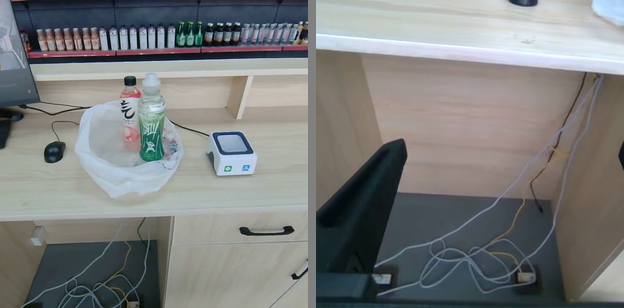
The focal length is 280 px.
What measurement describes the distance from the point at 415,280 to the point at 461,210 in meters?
0.338

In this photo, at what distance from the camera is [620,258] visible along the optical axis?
27.66 inches

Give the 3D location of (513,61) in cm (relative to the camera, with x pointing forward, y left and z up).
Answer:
(33.7, -5.3, 11.0)

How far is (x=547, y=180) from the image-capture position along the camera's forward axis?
1.198m

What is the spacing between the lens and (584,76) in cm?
84.9

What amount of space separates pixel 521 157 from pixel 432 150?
0.353 metres

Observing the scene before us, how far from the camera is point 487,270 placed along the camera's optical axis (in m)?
1.086

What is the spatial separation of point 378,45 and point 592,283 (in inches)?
33.90

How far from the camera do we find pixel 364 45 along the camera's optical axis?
33.8 cm

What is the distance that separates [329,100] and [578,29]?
0.603m

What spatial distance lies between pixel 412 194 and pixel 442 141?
1.132ft

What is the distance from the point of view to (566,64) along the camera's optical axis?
1.099 ft

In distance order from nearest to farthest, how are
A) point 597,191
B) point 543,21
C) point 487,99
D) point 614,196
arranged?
point 543,21, point 614,196, point 597,191, point 487,99

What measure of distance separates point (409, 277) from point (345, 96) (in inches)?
26.95

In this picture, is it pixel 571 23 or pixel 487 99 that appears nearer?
pixel 571 23

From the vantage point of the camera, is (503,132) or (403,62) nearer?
(403,62)

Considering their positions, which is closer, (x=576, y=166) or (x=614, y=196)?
(x=614, y=196)

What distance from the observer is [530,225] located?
1.209 meters

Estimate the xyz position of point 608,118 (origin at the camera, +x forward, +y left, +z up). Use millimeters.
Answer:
(781, -397, 101)

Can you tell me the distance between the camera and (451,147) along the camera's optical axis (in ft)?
3.649

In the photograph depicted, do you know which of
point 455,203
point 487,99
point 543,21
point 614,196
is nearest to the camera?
point 543,21

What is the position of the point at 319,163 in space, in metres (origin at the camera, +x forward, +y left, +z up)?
(0.709, 0.358, -0.023)

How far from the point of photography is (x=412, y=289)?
1.046 metres
